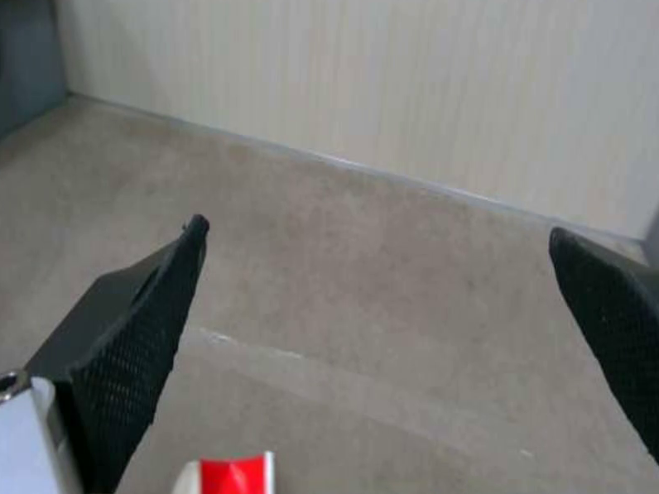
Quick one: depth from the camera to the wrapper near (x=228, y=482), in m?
0.380 m

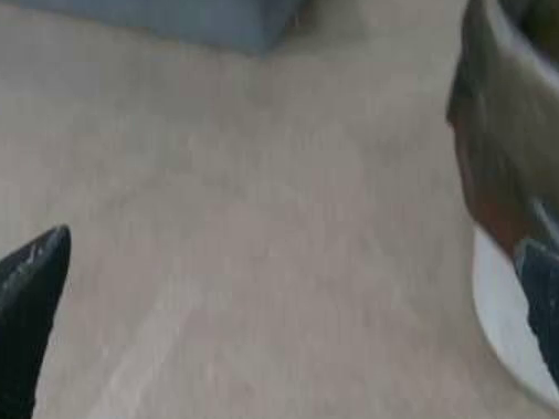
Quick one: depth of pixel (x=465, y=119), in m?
0.433 m

